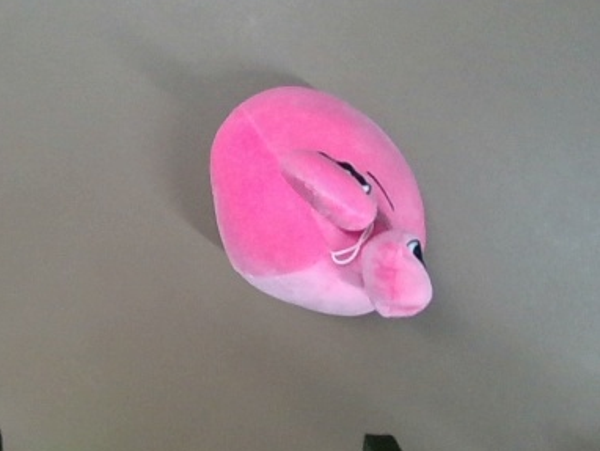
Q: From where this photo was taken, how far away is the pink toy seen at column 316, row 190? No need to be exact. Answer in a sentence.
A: The camera sees the pink toy seen at column 316, row 190 at a depth of 34 cm.
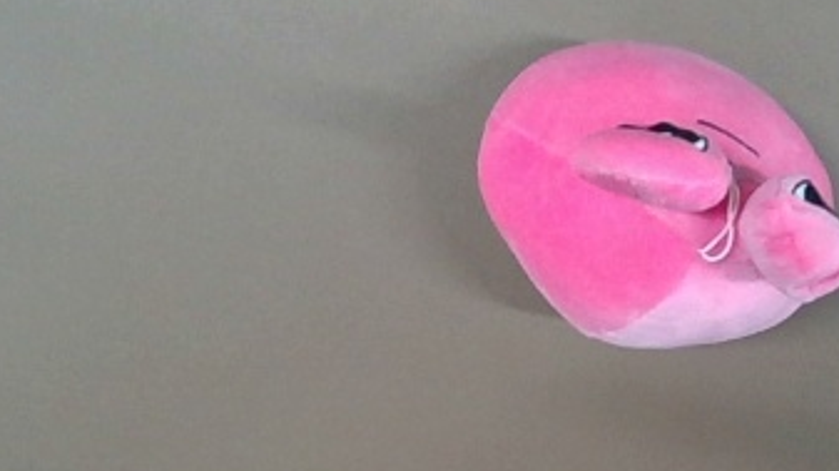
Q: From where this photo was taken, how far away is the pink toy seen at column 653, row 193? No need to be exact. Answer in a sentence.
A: The camera sees the pink toy seen at column 653, row 193 at a depth of 38 cm.
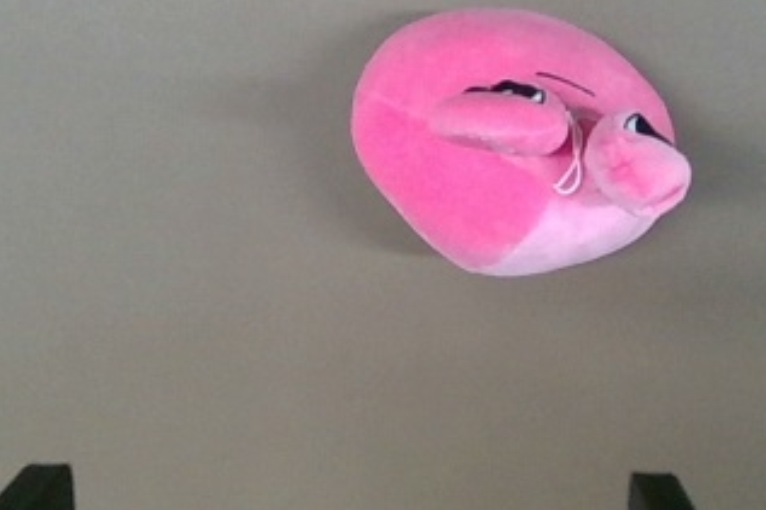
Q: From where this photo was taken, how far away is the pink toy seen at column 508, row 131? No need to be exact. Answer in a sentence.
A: The camera sees the pink toy seen at column 508, row 131 at a depth of 42 cm.
